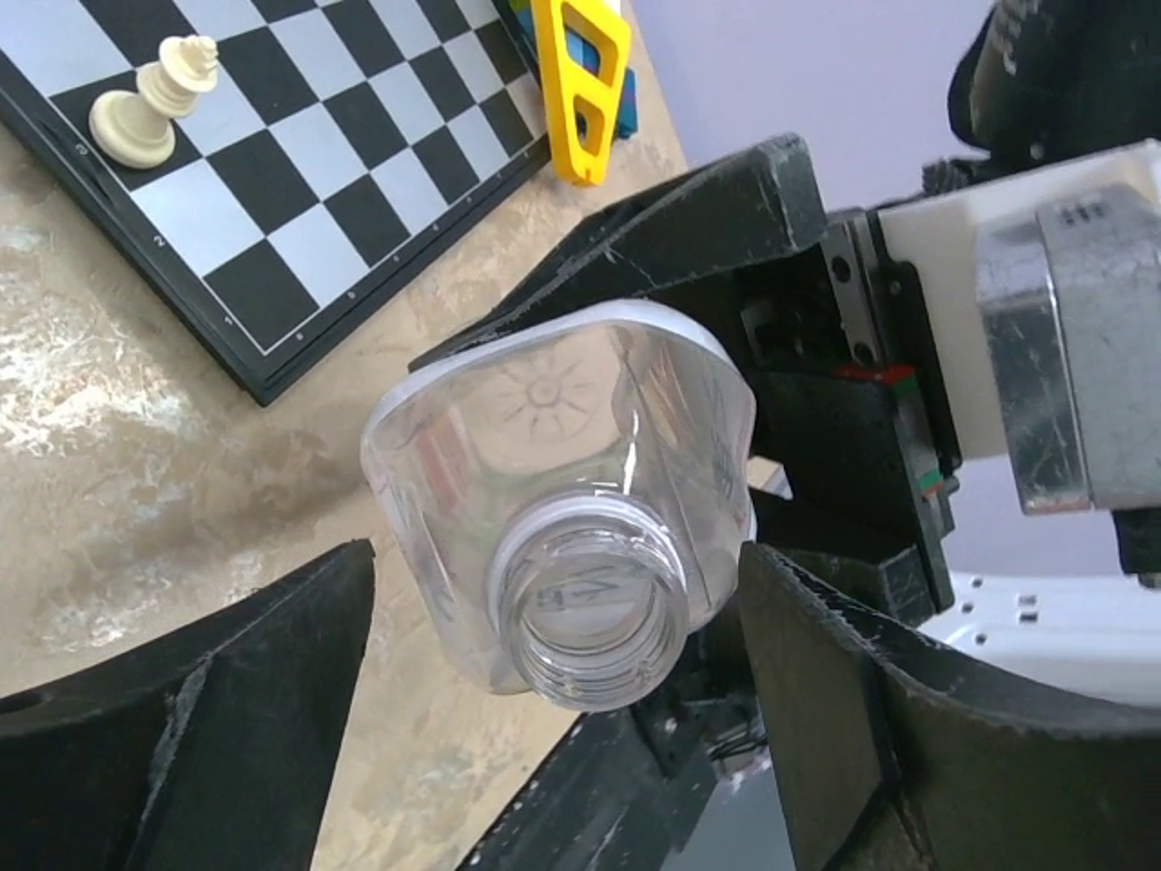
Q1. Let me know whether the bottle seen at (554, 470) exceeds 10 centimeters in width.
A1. No

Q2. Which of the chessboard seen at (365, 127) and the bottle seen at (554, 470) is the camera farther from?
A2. chessboard

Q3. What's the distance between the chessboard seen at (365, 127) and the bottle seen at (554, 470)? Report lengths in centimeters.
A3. 27.1

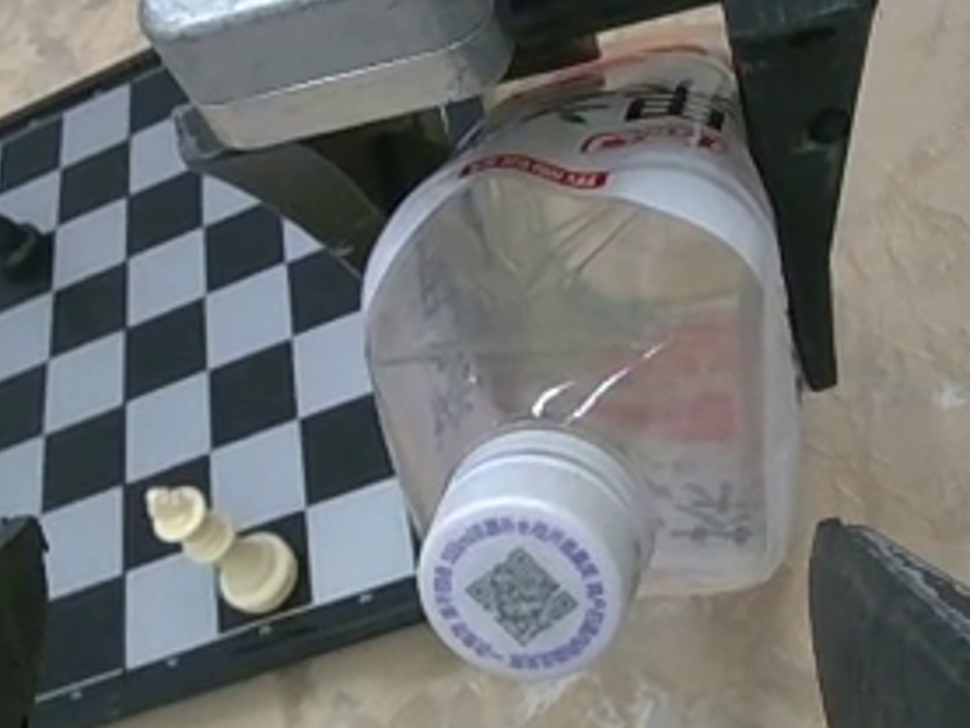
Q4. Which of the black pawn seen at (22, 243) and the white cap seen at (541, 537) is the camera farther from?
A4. black pawn

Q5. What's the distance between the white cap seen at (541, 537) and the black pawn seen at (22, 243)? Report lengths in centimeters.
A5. 44.7

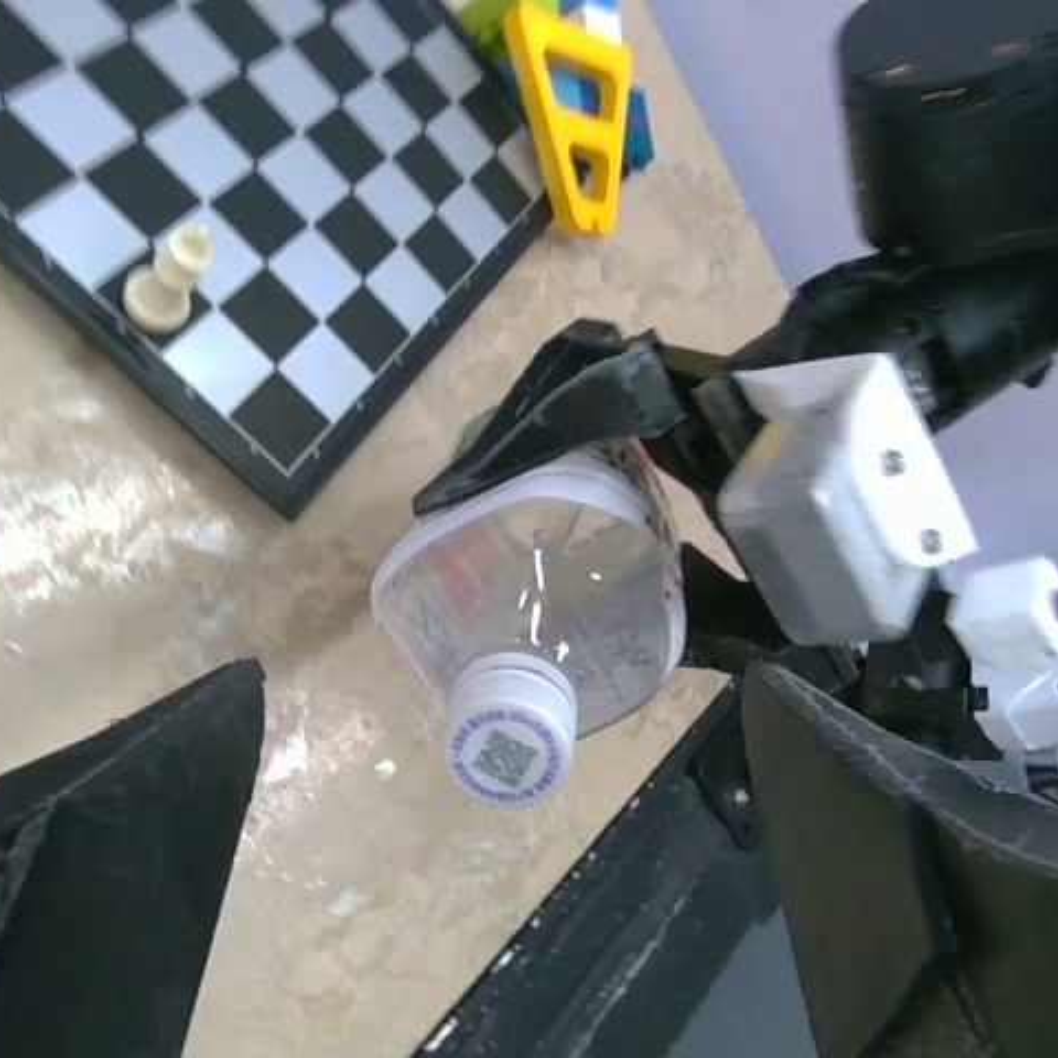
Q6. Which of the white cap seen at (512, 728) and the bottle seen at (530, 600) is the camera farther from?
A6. bottle

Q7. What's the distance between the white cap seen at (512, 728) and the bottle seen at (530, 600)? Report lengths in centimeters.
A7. 4.5

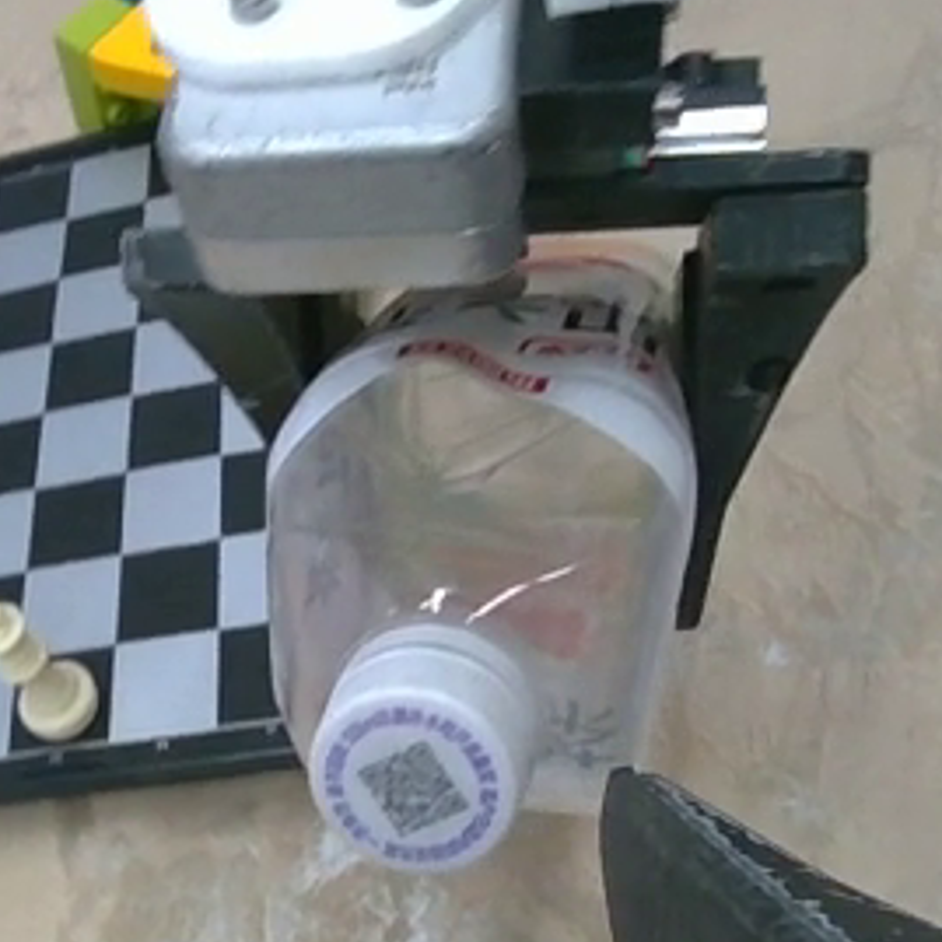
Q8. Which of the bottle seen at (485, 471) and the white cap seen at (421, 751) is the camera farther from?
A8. bottle

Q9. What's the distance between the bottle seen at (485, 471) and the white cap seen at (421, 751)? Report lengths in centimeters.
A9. 5.8

